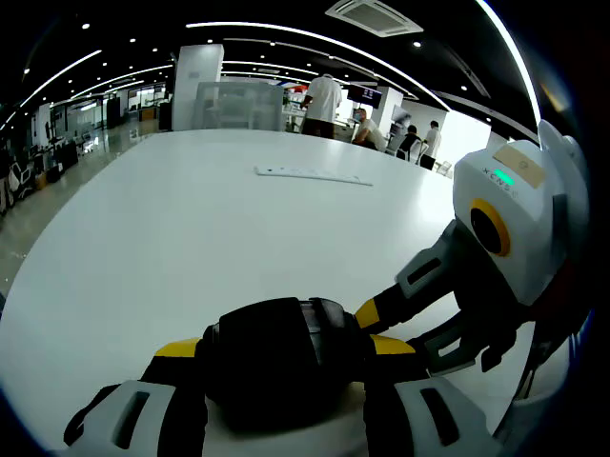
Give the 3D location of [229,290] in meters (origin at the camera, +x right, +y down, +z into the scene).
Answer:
(-0.060, 0.045, 0.176)

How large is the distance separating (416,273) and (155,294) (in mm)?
219

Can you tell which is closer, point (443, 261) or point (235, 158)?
point (443, 261)

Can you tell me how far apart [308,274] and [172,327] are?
14.3cm

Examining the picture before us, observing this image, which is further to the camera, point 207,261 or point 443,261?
point 207,261

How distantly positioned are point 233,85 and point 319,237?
3.338 ft

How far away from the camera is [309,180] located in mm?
417

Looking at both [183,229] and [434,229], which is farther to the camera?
[434,229]

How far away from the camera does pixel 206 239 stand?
0.22 metres

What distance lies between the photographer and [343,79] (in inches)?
196.73

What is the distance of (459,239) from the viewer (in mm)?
102

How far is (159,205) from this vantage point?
0.26m

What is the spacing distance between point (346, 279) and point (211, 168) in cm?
35.7

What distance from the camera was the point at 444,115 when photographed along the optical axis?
12.525 ft

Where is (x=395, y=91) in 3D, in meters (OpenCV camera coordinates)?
(3.072, -4.565, 4.286)

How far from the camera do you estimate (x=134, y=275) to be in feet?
0.52

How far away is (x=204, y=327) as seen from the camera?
0.14 meters

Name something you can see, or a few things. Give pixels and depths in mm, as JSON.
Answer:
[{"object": "tape measure", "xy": [287, 357], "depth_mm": 67}]
